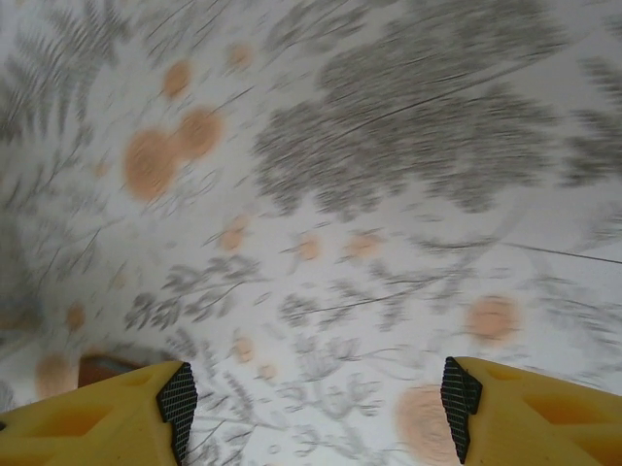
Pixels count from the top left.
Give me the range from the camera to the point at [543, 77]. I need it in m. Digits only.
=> 0.162
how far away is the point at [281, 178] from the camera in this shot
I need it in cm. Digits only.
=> 20.6
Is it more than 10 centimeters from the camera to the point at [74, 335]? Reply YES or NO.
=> YES
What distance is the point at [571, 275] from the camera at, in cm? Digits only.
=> 15.7
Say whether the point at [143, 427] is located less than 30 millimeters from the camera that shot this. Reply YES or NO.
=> NO
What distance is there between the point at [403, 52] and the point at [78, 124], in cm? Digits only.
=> 22.4
